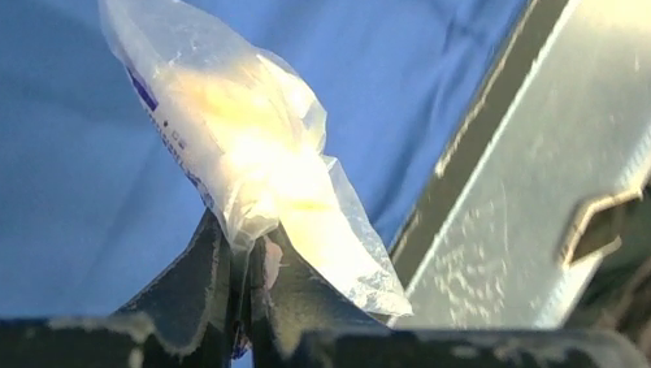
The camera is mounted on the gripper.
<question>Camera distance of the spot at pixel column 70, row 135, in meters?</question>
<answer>approx. 0.182 m</answer>
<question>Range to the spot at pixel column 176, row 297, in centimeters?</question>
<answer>approx. 8.3 cm</answer>
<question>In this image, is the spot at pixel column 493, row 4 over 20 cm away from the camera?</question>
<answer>yes</answer>
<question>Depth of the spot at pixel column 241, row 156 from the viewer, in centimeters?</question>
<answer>approx. 12.3 cm</answer>
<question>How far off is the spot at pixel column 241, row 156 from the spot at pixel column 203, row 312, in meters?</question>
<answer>approx. 0.051 m</answer>
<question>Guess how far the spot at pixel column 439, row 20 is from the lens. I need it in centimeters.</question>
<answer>approx. 30.1 cm</answer>
